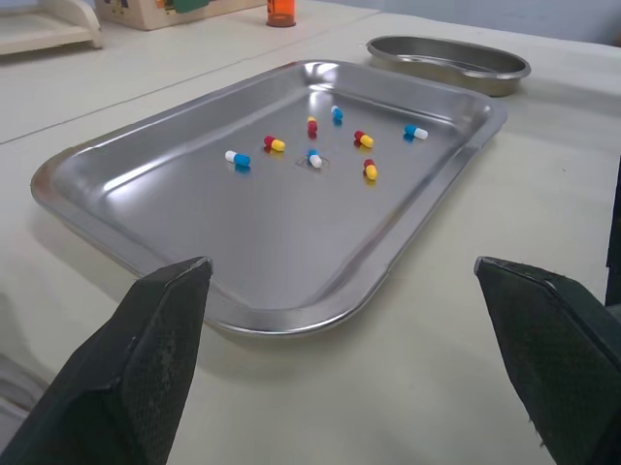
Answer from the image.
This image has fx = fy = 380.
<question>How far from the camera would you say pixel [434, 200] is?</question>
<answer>Looks like 0.203m.</answer>
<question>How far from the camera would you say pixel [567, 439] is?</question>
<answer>Looks like 0.067m.</answer>
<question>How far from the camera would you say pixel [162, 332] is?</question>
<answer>Looks like 0.069m.</answer>
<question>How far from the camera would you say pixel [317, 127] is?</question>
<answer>Looks like 0.314m.</answer>
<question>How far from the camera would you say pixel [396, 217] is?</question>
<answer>Looks like 0.230m.</answer>
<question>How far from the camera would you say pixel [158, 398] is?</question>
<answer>Looks like 0.067m.</answer>
